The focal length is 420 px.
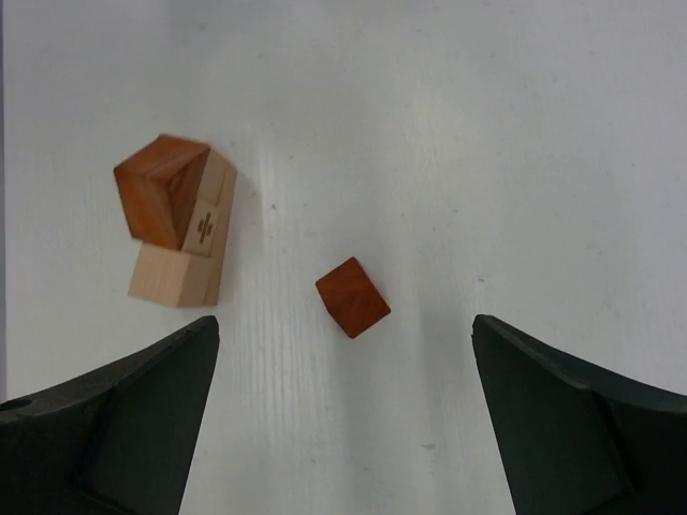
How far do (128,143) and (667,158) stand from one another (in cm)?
33.9

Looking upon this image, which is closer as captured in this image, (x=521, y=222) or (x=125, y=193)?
(x=125, y=193)

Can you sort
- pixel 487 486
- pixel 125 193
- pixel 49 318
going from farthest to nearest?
pixel 49 318 → pixel 487 486 → pixel 125 193

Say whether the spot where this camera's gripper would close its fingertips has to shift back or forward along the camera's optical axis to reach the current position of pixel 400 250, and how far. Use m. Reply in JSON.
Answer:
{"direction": "forward", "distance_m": 0.105}

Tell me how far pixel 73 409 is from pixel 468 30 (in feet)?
0.961

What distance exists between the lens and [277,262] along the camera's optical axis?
26.0cm

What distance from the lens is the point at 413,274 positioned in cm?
25.3

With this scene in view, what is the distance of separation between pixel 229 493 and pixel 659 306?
0.275 metres

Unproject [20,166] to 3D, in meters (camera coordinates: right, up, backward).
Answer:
(-0.224, 0.066, -0.281)

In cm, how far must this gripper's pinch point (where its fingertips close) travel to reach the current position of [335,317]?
9.1

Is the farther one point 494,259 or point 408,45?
point 408,45

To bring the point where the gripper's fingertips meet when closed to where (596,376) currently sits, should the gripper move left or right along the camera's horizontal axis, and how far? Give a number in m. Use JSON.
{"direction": "right", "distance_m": 0.053}

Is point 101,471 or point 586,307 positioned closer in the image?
point 101,471

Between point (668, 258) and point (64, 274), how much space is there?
37.3 centimetres

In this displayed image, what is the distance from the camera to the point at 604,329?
0.243 m

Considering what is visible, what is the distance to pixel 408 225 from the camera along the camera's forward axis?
256 mm

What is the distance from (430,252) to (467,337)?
54 millimetres

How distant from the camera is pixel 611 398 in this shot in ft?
0.239

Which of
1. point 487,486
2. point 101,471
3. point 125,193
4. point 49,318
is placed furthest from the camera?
point 49,318

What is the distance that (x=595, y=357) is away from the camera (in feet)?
0.792

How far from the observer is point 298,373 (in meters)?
0.253

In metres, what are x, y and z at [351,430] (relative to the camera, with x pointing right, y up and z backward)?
(0.000, -0.098, -0.247)

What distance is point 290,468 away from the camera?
0.811 ft

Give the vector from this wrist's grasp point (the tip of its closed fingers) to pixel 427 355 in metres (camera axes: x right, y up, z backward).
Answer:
(0.046, -0.036, -0.098)

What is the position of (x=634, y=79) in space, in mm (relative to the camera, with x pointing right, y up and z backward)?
(176, 115, -259)

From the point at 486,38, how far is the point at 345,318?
20.0cm

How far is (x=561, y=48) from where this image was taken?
265 mm
